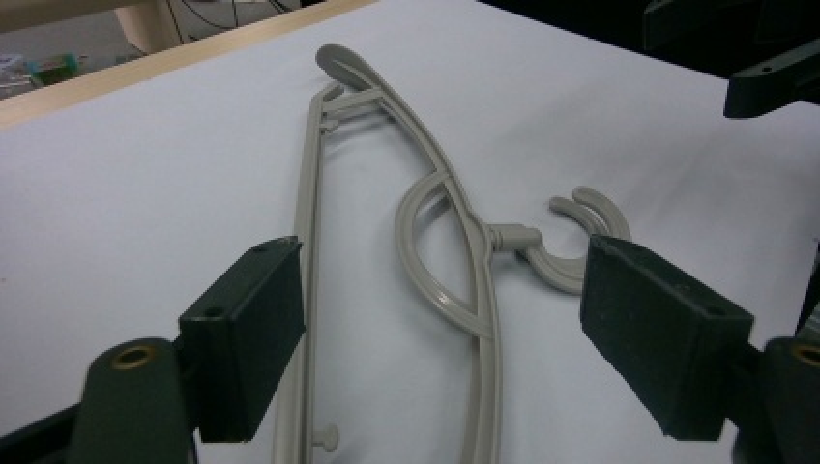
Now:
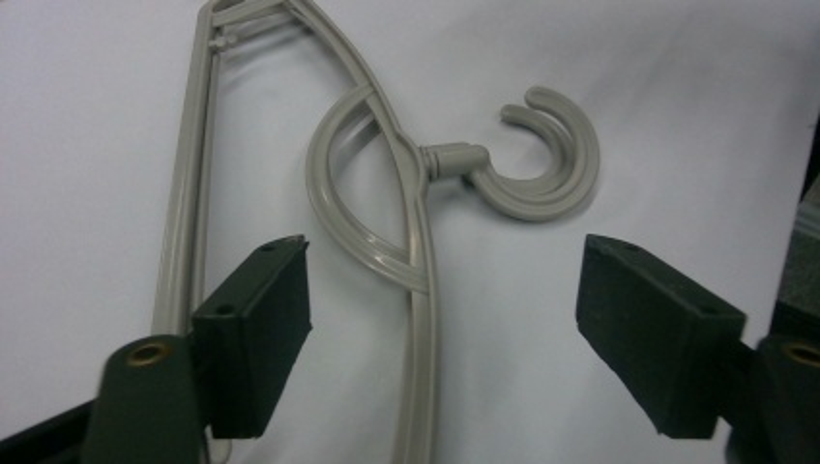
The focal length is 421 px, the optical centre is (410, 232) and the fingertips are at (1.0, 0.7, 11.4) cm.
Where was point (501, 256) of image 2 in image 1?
[548, 319]
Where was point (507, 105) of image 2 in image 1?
[555, 196]
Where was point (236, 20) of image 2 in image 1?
[339, 108]
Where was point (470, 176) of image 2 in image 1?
[525, 252]
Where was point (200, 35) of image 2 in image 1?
[313, 118]
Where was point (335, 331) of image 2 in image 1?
[410, 365]
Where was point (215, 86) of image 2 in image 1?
[322, 157]
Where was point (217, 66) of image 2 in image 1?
[323, 142]
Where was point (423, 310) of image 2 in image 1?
[489, 352]
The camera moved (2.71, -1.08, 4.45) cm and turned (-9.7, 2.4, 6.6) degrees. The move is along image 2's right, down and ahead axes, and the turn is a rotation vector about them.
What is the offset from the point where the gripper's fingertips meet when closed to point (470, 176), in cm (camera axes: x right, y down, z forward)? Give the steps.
In image 1: (525, 252)
Lens distortion: small
With the camera's turn undone = (525, 252) rotated by (9.7, -2.4, -6.6) degrees = (505, 168)
Disparity in x = 505 − 470 = 35 px
Pixels from centre = 505 − 410 = 95 px
Depth = (focal length × move right − pixels from centre × move ahead) ÷ disparity = (421 × 2.71 − 95 × 4.45) ÷ 35 = (1140.91 − 422.75) ÷ 35 = 718.16 ÷ 35 = 20.5 cm
Right of the camera = (x − centre x) × depth ÷ focal length = (470 − 410) × 20.5 ÷ 421 = 2.9 cm
Down from the camera = (y − centre y) × depth ÷ focal length = (176 − 232) × 20.5 ÷ 421 = -2.7 cm
From the fingertips = (right, down, depth) − fingertips = (2.9, -2.7, 20.5) − (1.0, 0.7, 11.4) = (1.9, -3.4, 9.1) cm
Between the fingers? no
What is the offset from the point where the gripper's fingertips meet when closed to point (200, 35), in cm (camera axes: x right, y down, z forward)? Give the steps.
In image 1: (313, 118)
Lens distortion: small
With the camera's turn undone = (313, 118) rotated by (9.7, -2.4, -6.6) degrees = (270, 50)
Disparity in x = 270 − 200 = 70 px
Pixels from centre = 270 − 410 = -140 px
Depth = (focal length × move right − pixels from centre × move ahead) ÷ disparity = (421 × 2.71 − (-140) × 4.45) ÷ 70 = (1140.91 − (-623)) ÷ 70 = 1763.91 ÷ 70 = 25.2 cm
Right of the camera ≈ -12.8 cm
Down from the camera ≈ -11.9 cm
From the fingertips = (right, down, depth) − fingertips = (-12.8, -11.9, 25.2) − (1.0, 0.7, 11.4) = (-13.8, -12.6, 13.8) cm
Between the fingers? no
